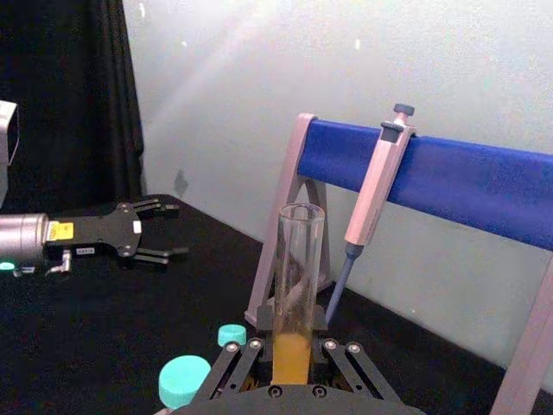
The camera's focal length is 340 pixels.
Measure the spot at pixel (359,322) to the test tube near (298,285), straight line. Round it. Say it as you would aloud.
thirty-eight centimetres
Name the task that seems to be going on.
Handling a liquid sample in a lab
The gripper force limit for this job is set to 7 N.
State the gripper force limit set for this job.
The gripper force limit is 7 N.
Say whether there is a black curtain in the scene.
Yes, there is.
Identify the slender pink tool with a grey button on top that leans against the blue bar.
It is a pipette.
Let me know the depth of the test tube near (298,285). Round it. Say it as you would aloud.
thirteen centimetres
